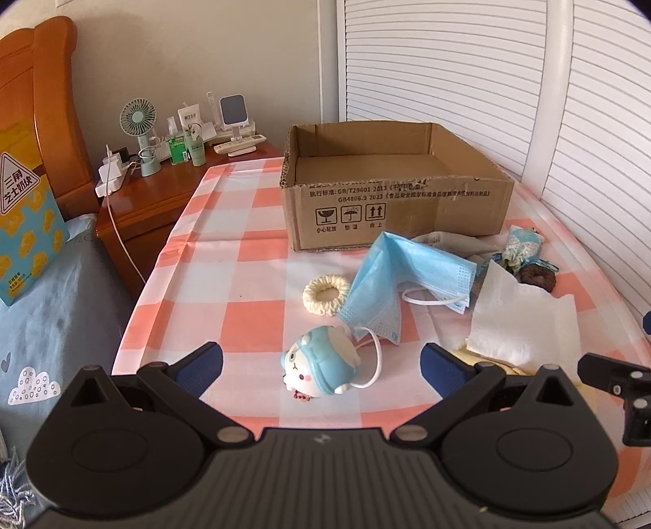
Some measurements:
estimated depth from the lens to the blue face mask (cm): 26.0
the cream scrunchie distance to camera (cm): 26.9
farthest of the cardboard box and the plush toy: cardboard box
